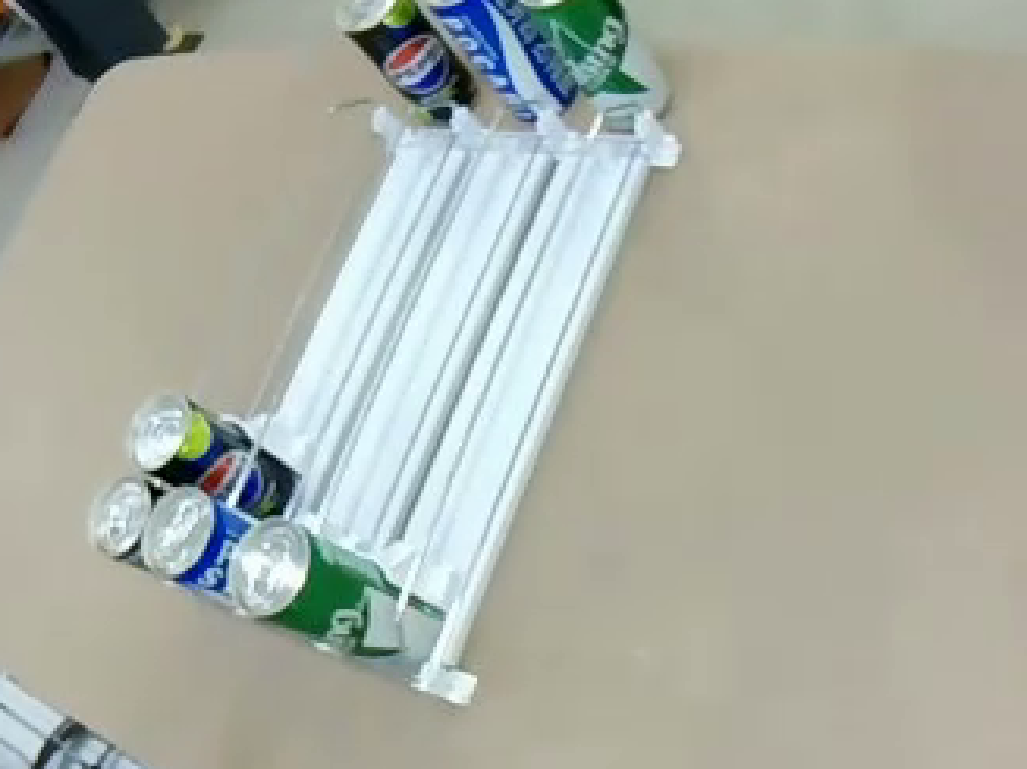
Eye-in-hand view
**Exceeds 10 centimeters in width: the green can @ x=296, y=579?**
no

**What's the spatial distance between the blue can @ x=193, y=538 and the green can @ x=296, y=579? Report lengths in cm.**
around 7.9 centimeters

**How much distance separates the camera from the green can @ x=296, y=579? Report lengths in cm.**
around 55.2 centimeters

